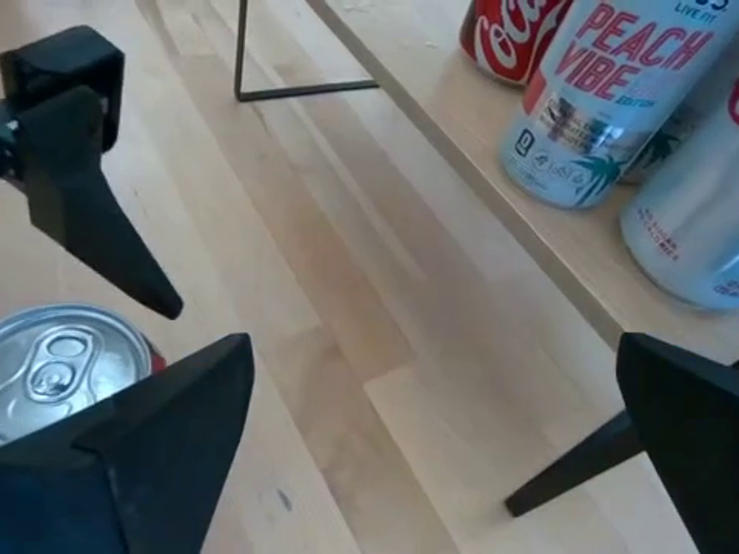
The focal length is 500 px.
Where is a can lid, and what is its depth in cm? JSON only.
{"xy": [60, 354], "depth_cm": 14.8}
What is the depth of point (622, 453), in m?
0.213
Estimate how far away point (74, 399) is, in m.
0.141
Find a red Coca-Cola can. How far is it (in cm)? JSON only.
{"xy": [508, 28], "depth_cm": 26.4}
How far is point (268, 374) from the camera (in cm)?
29.6
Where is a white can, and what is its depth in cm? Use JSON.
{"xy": [636, 46], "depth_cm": 17.3}
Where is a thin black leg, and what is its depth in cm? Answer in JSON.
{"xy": [354, 85], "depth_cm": 51.9}
